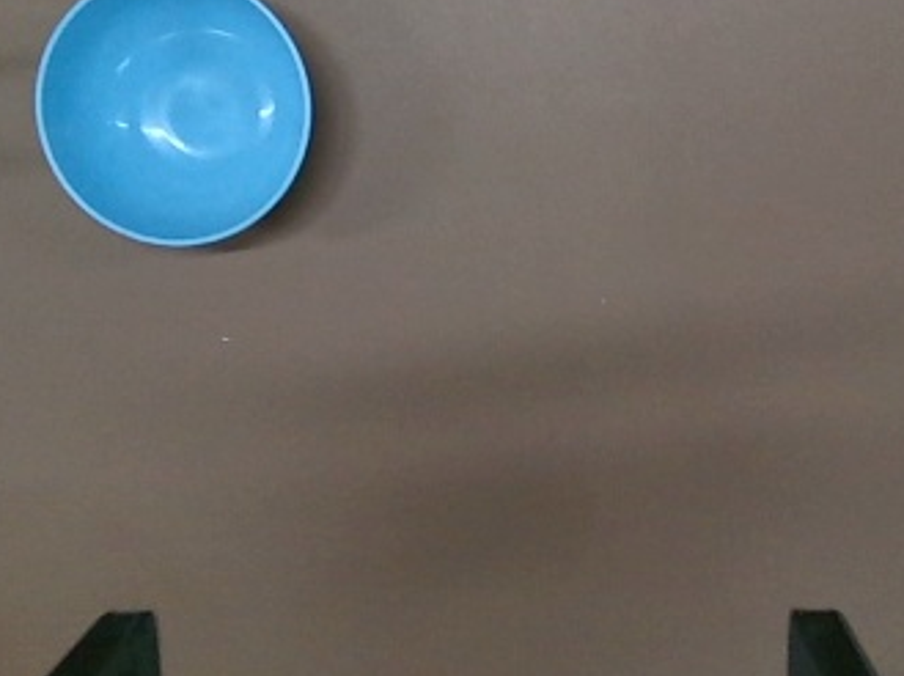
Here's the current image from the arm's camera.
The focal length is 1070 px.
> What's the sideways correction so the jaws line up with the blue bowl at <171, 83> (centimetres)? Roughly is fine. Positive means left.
18
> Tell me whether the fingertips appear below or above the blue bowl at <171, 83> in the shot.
below
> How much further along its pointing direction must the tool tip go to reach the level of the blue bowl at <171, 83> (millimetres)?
394
